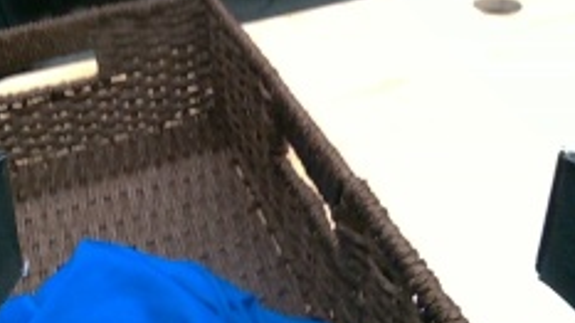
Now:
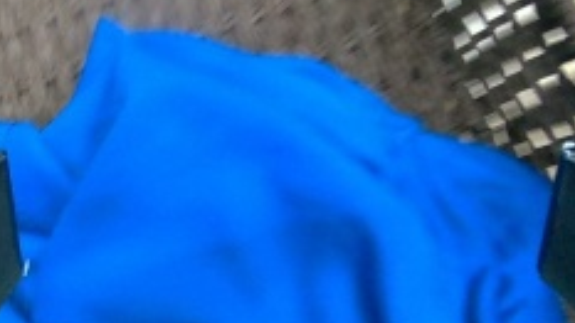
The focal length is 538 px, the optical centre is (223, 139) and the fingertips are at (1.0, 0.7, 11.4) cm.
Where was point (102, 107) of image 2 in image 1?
[67, 276]
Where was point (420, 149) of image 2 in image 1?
[253, 309]
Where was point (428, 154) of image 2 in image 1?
[260, 314]
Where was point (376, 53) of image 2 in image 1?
[258, 278]
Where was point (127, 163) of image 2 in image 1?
[71, 301]
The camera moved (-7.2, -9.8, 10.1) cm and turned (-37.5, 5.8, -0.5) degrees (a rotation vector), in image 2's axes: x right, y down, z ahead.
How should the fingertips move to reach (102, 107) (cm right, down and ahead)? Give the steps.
Same point in image 1: (67, 276)
Lens distortion: small
With the camera's turn undone = (67, 276) rotated by (37.5, -5.8, 0.5) degrees = (-6, -96)
Shift in y = -96 − 107 = -203 px
Pixels from centre = -96 − 139 = -235 px
Depth = (focal length × move down − pixels from centre × move ahead) / shift = (538 × (-9.8) − (-235) × 10.1) / (-203) = (-5272.4 − (-2373.5)) / (-203) = -2898.9 / (-203) = 14.3 cm
Right of the camera = (x − centre x) × depth / focal length = (102 − 223) × 14.3 / 538 = -3.2 cm
Down from the camera = (y − centre y) × depth / focal length = (107 − 139) × 14.3 / 538 = -0.9 cm
Offset = (right, down, depth) − fingertips = (-3.2, -0.9, 14.3) − (1.0, 0.7, 11.4) = (-4.2, -1.6, 2.9) cm
Between the fingers? no
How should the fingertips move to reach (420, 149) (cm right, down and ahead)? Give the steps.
Same point in image 1: (253, 309)
Lens distortion: small
With the camera's turn undone = (253, 309) rotated by (37.5, -5.8, 0.5) degrees = (197, -57)
Shift in x = 197 − 420 = -223 px
Pixels from centre = 197 − 223 = -26 px
Depth = (focal length × move right − pixels from centre × move ahead) / shift = (538 × (-7.2) − (-26) × 10.1) / (-223) = (-3873.6 − (-262.6)) / (-223) = -3611 / (-223) = 16.2 cm
Right of the camera = (x − centre x) × depth / focal length = (420 − 223) × 16.2 / 538 = 5.9 cm
Down from the camera = (y − centre y) × depth / focal length = (149 − 139) × 16.2 / 538 = 0.3 cm
Offset = (right, down, depth) − fingertips = (5.9, 0.3, 16.2) − (1.0, 0.7, 11.4) = (4.9, -0.4, 4.8) cm
Between the fingers? no
